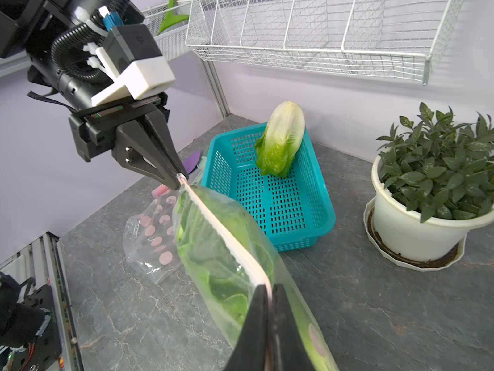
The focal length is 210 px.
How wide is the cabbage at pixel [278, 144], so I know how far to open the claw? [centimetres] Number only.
9.5

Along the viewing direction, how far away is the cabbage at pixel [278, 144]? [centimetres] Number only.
50.3

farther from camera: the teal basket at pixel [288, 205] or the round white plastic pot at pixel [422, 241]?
teal basket

